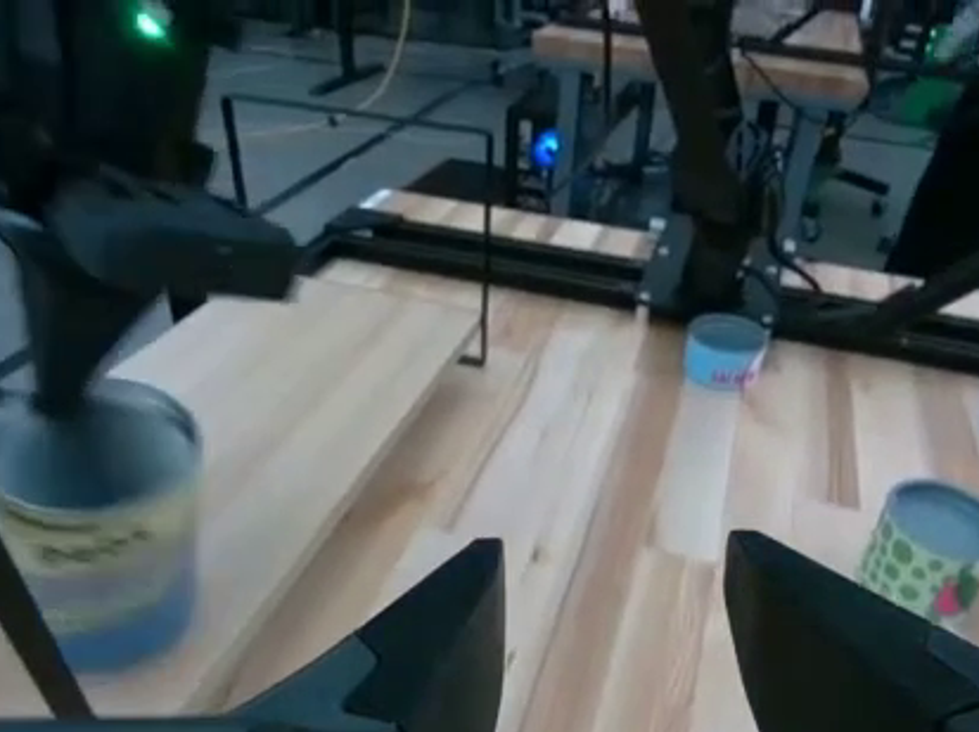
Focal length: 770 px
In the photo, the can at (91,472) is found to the left of the gripper.
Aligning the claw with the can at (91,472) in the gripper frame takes 16.8 cm to the left and 4.7 cm down.
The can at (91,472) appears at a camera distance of 26.5 cm.
